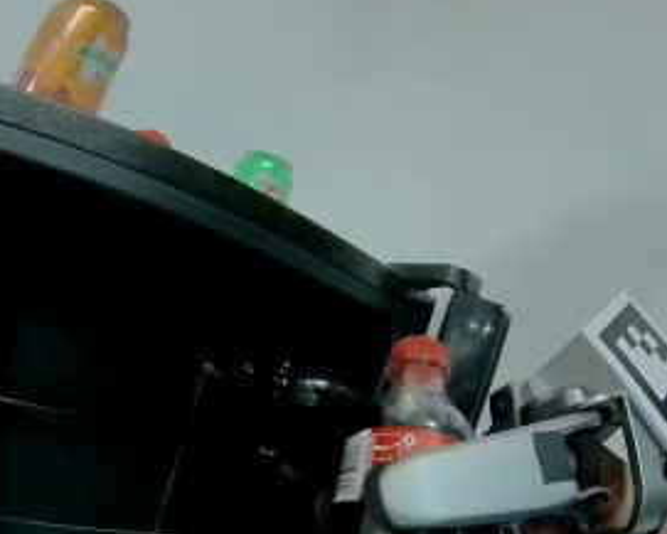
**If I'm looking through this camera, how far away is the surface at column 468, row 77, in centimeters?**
Roughly 88.8 centimeters.

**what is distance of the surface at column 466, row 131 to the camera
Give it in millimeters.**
839 millimeters from the camera.

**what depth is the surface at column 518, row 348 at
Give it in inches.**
It's 24.9 inches away.

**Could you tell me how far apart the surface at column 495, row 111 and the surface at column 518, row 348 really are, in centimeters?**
roughly 50.7 centimeters

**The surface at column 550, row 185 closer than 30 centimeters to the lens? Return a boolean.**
false

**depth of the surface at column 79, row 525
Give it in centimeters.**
34.7 centimeters or so.

